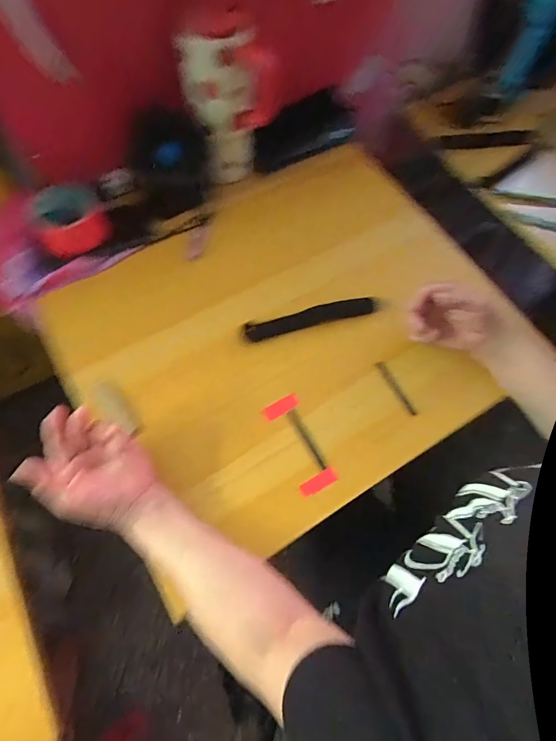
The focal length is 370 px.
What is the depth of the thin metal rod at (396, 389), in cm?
49.7
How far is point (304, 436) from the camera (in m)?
0.465
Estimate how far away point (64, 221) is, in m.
0.522
